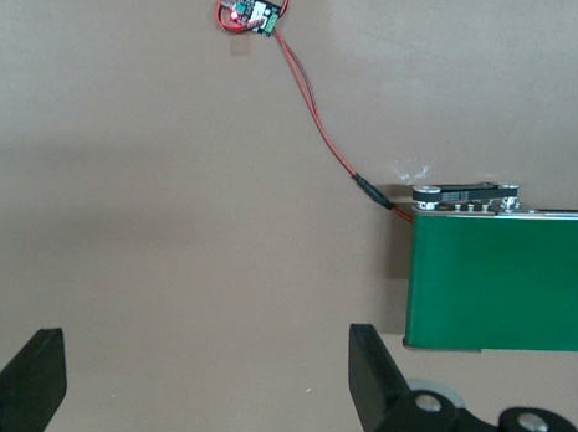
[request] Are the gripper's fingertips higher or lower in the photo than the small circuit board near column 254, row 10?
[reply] lower
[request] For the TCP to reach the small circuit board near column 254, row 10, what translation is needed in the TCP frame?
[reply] 0.025 meters to the right, 0.189 meters up, 0.383 meters forward
